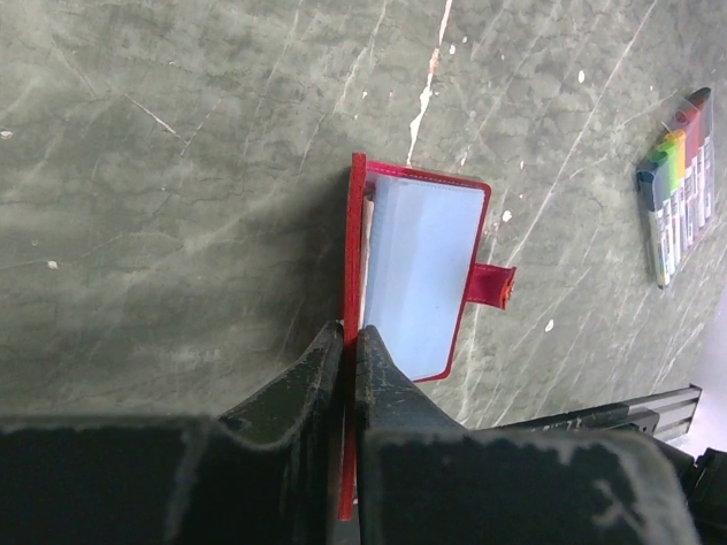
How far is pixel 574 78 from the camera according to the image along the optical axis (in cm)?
27.9

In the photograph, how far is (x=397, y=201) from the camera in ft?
0.662

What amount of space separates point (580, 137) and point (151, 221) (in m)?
0.254

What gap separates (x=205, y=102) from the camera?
156 millimetres

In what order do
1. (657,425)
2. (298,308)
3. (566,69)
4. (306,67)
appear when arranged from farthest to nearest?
(657,425) > (566,69) > (298,308) > (306,67)

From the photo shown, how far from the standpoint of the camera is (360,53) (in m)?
0.186

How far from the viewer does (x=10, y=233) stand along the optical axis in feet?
0.437

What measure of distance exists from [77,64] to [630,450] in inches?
5.99

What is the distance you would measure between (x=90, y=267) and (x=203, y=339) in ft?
0.150

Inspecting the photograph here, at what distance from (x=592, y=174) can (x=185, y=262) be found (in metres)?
0.268

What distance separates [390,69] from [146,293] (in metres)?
0.124

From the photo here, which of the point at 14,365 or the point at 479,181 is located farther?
the point at 479,181

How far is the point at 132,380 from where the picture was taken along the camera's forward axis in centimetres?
16.5

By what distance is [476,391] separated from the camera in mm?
302

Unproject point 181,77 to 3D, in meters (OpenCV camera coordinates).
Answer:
(-0.055, -0.058, 0.149)

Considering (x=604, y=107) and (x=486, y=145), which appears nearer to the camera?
(x=486, y=145)

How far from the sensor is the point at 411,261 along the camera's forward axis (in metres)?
0.218

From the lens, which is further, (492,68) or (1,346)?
(492,68)

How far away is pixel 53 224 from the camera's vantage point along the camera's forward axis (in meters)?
0.138

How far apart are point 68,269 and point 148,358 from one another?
0.039 meters

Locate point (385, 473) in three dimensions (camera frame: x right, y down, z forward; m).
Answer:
(0.002, 0.014, 0.033)

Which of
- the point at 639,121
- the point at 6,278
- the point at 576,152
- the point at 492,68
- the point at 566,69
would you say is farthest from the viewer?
the point at 639,121

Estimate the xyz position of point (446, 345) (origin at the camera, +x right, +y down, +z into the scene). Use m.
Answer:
(0.042, 0.037, 0.250)
